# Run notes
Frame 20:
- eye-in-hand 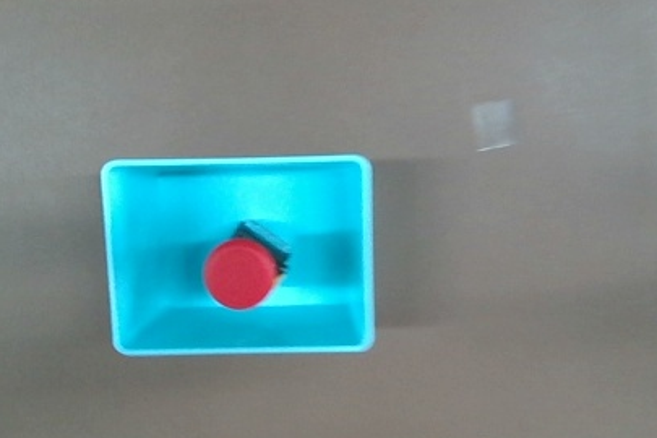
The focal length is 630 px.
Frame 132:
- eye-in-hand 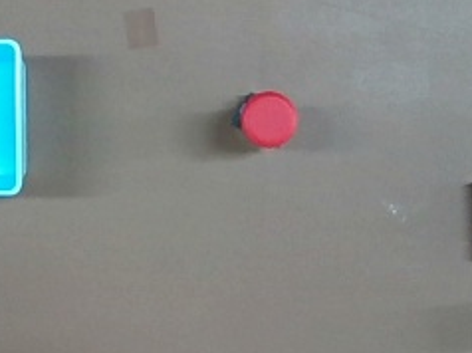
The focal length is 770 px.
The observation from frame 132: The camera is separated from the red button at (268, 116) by 52.7 cm.
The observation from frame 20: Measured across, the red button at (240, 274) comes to 3.8 cm.
